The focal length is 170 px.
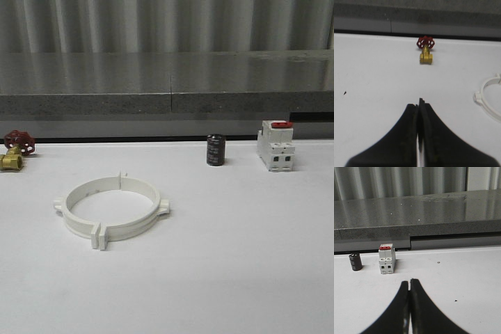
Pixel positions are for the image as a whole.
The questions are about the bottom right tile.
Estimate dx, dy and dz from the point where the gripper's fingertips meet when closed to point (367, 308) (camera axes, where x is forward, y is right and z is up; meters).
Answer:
(0.247, -0.102, -0.095)

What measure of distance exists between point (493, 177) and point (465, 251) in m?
0.705

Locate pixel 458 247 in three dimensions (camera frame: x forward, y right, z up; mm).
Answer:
(595, 139, 9)

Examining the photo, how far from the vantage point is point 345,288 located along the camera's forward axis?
1.400 ft

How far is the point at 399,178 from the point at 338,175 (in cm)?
36.9

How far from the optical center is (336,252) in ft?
1.992

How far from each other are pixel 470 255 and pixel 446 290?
18.7 centimetres

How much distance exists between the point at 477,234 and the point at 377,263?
13.54 inches

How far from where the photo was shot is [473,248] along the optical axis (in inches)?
23.07

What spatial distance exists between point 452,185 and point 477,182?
0.141 m

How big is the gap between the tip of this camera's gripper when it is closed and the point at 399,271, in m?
0.373

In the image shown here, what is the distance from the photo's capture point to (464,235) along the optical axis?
58.6 centimetres

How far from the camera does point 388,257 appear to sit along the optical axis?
0.471m

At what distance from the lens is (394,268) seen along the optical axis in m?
0.500

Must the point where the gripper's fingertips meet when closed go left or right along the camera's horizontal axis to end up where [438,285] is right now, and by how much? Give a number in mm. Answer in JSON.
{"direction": "right", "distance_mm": 54}

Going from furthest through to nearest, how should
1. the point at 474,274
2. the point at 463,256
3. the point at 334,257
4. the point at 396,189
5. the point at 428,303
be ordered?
the point at 396,189
the point at 334,257
the point at 463,256
the point at 474,274
the point at 428,303

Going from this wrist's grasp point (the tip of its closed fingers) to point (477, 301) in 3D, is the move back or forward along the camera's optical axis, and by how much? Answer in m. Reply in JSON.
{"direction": "forward", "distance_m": 0.250}

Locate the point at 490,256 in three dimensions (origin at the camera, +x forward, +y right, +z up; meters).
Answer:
(0.533, 0.219, -0.017)

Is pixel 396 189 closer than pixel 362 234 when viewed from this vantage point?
No

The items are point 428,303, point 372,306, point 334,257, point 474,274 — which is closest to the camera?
point 428,303

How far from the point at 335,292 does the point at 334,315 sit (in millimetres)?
81

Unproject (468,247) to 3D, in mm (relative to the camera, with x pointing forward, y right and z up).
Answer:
(593, 174, 10)

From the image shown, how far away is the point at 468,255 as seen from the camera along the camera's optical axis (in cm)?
54.2

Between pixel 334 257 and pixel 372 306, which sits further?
pixel 334 257

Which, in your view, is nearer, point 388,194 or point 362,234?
point 362,234

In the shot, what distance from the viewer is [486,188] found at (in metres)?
1.060

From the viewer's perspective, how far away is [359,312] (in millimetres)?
355
